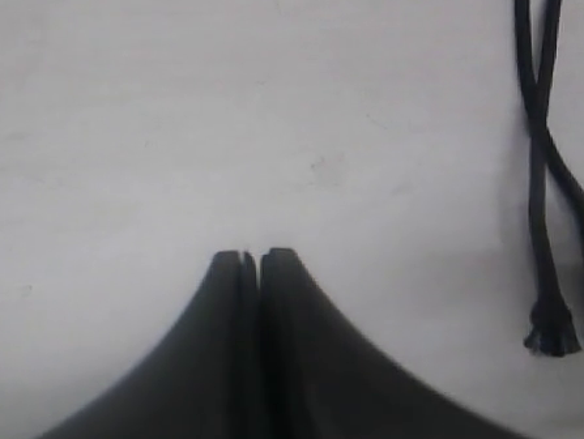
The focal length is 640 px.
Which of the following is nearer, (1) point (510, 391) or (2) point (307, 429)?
(2) point (307, 429)

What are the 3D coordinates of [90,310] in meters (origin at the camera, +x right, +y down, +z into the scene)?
(-0.082, 0.037, 0.264)

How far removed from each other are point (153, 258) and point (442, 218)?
0.13 meters

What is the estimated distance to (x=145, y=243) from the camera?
27.3 centimetres

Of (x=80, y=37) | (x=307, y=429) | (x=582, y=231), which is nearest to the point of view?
(x=307, y=429)

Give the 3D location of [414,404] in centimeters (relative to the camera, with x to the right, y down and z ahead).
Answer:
(1.2, 1.9, 6.9)

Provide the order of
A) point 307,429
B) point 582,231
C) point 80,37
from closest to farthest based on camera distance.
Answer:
point 307,429 < point 80,37 < point 582,231

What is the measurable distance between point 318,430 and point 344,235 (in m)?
0.23

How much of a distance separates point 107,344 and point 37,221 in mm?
59

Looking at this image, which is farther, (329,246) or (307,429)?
(329,246)

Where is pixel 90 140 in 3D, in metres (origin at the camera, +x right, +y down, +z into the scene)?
(-0.088, -0.034, 0.276)

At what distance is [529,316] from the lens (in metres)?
0.30

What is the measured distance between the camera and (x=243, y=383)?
0.252 ft

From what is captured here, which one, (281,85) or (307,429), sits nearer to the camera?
(307,429)

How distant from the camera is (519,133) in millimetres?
316

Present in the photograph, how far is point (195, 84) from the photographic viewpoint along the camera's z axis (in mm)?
290

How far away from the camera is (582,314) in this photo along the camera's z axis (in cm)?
30.5

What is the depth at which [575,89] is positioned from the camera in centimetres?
32.6

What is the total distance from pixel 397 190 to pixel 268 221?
62 mm

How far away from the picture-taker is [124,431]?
62 mm

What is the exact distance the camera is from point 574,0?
336 millimetres

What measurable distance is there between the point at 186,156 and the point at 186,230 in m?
0.03
